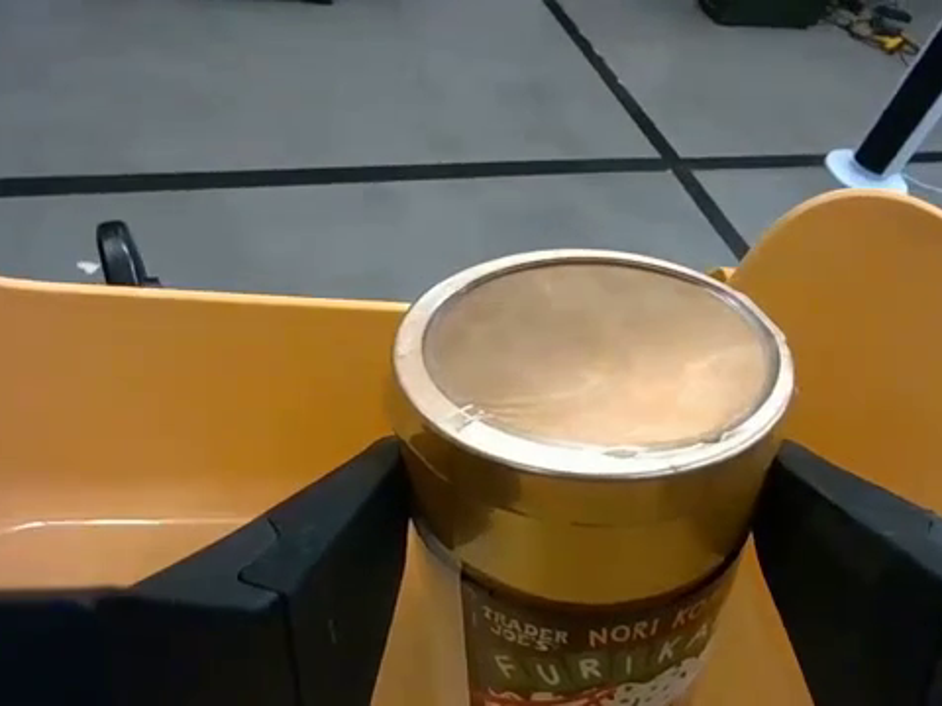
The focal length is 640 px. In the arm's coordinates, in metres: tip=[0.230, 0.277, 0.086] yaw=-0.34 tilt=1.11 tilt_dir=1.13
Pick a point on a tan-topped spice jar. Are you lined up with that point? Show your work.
Tan-topped spice jar: at (583, 461)
Spot straight below the gripper: (583, 469)
Gap right in the picture ≈ -0.008 m
Gap up in the picture ≈ -0.017 m
Picture right, in the arm's axes = (cos(yaw), sin(yaw)) = (cos(-0.34), sin(-0.34)) = (0.943, -0.333)
Picture up, in the arm's axes = (-sin(yaw), cos(yaw)) = (0.333, 0.943)
Move = gap right × picture right + gap up × picture up = -0.008 × (0.943, -0.333) + (-0.017) × (0.333, 0.943) = (-0.013, -0.013) m
New position = tip + move = (0.230, 0.277) + (-0.013, -0.013) = (0.217, 0.264) m
Length of the move = √((-0.013)² + (-0.013)²) = 0.018 m
Lined up (within 0.02 m)? 0.018 < 0.02, so yes
